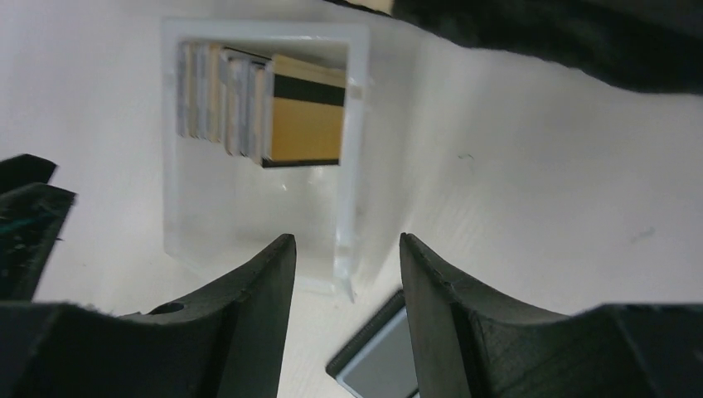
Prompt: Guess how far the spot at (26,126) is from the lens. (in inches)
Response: approx. 12.5 in

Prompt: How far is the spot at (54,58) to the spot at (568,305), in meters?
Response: approx. 0.461 m

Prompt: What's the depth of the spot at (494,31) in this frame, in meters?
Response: approx. 0.193 m

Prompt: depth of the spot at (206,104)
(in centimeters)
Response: approx. 20.5 cm

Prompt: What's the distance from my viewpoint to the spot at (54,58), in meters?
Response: approx. 0.301 m

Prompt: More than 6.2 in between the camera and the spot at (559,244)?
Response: yes

